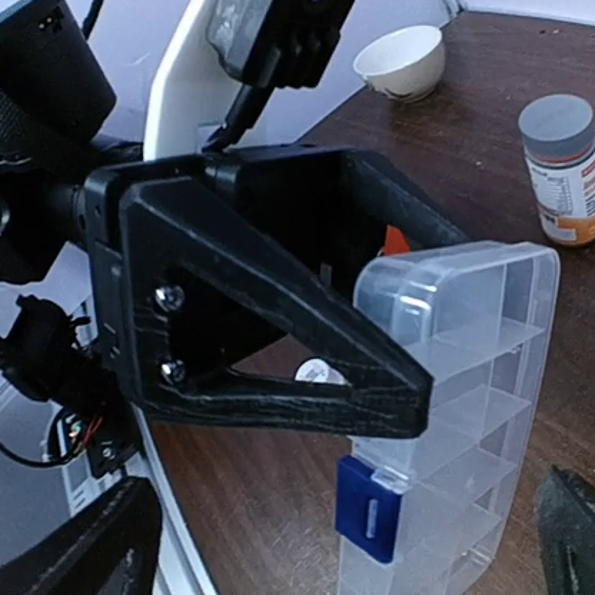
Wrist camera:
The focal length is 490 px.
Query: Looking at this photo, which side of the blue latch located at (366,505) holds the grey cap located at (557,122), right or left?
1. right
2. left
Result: 1.
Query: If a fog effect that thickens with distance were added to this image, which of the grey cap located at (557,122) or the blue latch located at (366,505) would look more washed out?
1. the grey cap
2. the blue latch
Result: 1.
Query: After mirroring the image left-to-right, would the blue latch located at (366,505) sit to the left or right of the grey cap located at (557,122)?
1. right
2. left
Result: 1.
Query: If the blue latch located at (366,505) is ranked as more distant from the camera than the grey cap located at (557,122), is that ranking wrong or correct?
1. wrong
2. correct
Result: 1.
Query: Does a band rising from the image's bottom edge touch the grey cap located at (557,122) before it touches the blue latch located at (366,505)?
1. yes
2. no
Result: 2.
